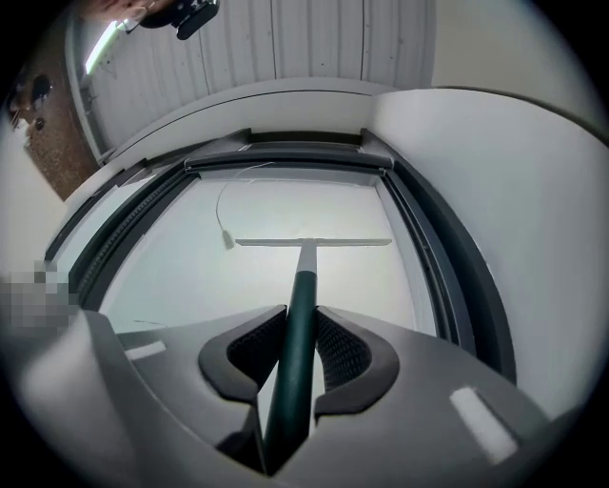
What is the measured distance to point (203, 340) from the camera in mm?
159

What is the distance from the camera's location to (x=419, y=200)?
280mm

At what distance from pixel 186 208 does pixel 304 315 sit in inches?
21.68

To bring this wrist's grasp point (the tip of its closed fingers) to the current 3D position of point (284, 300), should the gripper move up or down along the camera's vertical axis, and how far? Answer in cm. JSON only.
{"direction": "down", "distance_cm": 4.7}

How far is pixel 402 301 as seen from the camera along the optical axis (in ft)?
0.734

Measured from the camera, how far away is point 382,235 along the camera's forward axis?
0.327 m

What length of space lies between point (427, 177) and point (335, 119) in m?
0.887

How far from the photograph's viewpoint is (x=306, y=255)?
0.460 feet

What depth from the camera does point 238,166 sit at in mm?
449

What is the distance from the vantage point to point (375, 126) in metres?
0.676

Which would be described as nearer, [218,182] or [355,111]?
[218,182]

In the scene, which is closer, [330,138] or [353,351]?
[353,351]

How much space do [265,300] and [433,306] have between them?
0.885 feet

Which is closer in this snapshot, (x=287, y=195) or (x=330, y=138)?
(x=287, y=195)

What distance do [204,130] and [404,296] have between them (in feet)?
5.539

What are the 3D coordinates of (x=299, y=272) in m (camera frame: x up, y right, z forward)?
(-0.027, -0.006, 0.124)

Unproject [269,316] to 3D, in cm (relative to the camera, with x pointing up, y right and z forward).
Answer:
(-5.0, -2.4, 8.7)

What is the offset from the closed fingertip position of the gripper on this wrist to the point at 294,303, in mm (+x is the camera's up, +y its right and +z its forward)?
(5, -2, -1)

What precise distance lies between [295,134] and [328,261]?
1.058 meters

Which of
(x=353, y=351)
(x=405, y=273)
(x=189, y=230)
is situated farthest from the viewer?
(x=189, y=230)

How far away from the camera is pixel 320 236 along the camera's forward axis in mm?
325

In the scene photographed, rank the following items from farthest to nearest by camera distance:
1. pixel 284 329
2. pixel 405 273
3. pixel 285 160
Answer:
pixel 285 160, pixel 405 273, pixel 284 329

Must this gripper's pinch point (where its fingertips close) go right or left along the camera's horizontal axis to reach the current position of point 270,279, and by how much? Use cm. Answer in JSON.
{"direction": "left", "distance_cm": 5.8}

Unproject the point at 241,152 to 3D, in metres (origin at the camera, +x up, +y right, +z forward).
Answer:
(0.320, -0.232, 0.443)

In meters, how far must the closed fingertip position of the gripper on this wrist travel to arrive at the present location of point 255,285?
0.166

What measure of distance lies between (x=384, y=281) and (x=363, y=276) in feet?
0.147

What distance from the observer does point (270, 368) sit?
0.077m
